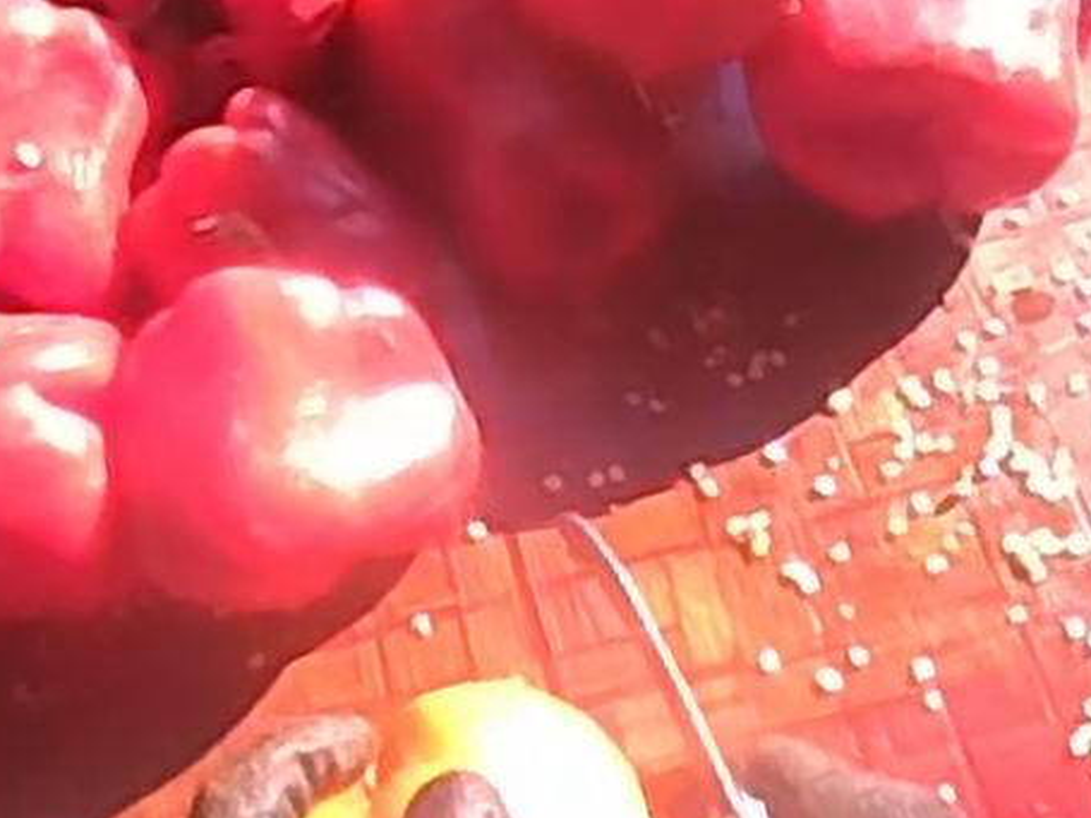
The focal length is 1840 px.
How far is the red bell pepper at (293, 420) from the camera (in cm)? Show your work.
Edge pixels: (104, 439), (482, 442)
Real span ≈ 9.4 cm
Span in pixels = √((482 - 104)² + (442 - 439)²) = 378 px
Depth = focal length × real span / span in pixels = 1840 × 9.4 / 378 = 45.8 cm
